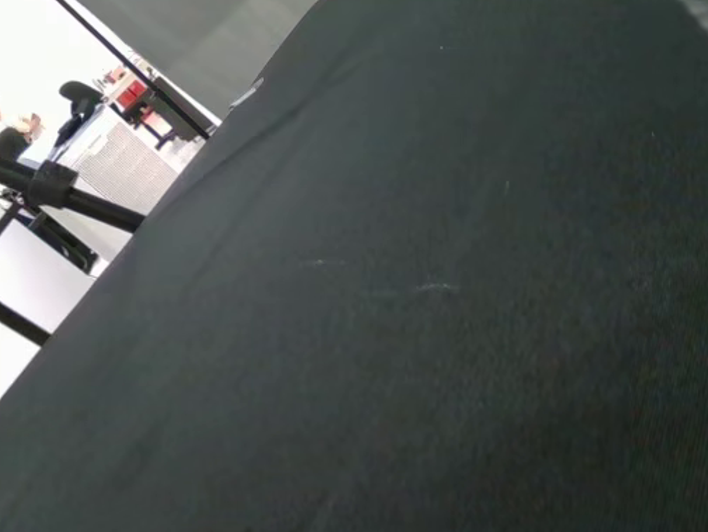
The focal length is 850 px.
viewer distance to the surface at 607,212: 0.20 m
proximity winner the surface at 435,437 vs the surface at 118,178: the surface at 435,437
Distance (the surface at 607,212, the surface at 435,437): 0.07 m
measured depth of the surface at 124,134: 2.64 m
